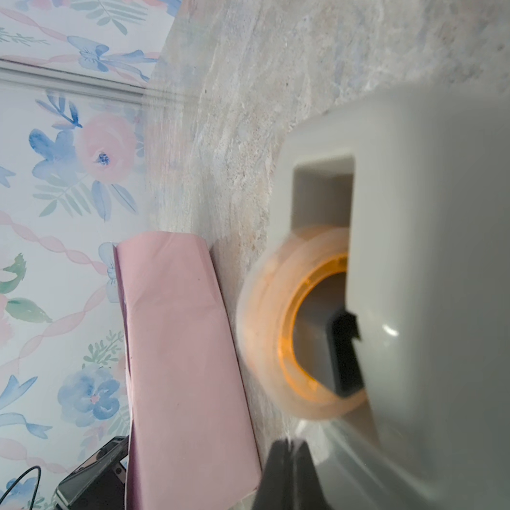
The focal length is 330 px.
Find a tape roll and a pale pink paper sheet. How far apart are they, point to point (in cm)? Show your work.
Tape roll: at (295, 265), depth ≈ 7.1 cm
Pale pink paper sheet: at (195, 469), depth ≈ 21.6 cm
Offset in the image plane ≈ 13.8 cm
Depth offset = 21.6 − 7.1 = 14.5 cm
Straight-line distance = √(offset in the image plane² + depth offset²) = √(13.8² + 14.5²) = 20.0 cm
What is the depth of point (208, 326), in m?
0.264
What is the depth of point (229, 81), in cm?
24.8
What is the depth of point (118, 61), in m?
0.617
